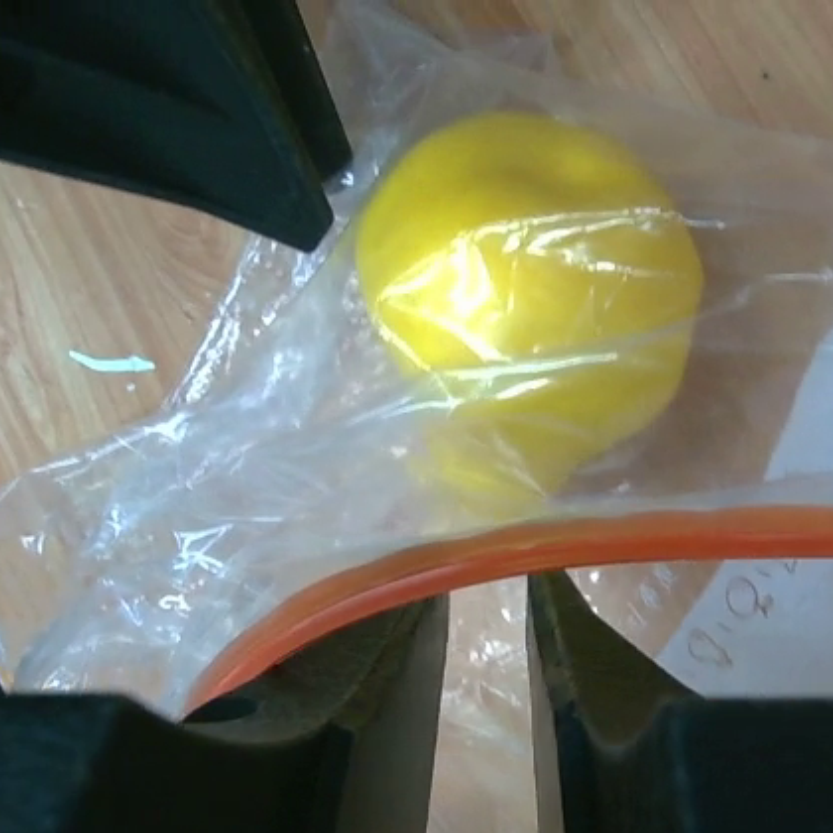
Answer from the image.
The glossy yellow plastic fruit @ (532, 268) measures 6 centimeters across.
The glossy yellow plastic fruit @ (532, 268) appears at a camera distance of 14 centimeters.
